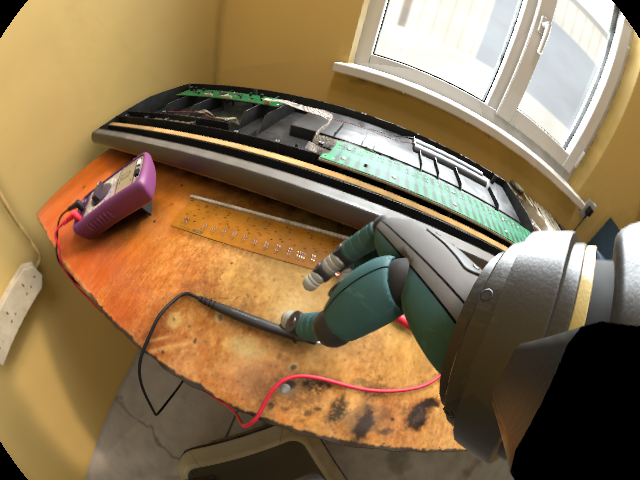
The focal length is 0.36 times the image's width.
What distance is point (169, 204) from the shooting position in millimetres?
258

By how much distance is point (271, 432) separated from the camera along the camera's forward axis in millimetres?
492

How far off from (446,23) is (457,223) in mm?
2373

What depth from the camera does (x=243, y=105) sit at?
50.1cm

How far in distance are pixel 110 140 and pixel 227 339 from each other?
440 mm

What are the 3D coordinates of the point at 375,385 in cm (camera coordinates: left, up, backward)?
(-4.9, -12.8, -16.9)

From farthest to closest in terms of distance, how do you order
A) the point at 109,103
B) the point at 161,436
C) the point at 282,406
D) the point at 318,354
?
the point at 161,436 > the point at 109,103 > the point at 318,354 > the point at 282,406

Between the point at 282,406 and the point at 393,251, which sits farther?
the point at 282,406

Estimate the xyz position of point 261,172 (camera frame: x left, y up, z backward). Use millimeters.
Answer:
(68, 78, -250)

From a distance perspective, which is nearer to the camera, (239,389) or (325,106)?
(239,389)

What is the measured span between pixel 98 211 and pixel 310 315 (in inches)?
10.49

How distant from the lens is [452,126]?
21.91 inches

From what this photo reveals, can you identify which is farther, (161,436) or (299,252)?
(161,436)

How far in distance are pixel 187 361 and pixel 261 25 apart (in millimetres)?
849

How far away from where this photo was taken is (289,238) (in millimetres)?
256

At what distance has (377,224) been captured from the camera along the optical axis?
115mm

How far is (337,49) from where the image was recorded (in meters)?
0.500

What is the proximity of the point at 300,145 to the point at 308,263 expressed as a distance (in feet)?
0.810

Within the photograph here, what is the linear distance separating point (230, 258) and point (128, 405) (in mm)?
995

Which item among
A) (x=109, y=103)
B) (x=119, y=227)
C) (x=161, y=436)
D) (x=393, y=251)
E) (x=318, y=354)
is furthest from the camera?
(x=161, y=436)

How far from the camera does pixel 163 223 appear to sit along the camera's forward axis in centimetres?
23.6

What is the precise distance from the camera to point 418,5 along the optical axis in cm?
113.3

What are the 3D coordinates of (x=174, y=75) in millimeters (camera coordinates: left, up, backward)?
(441, 498, -462)
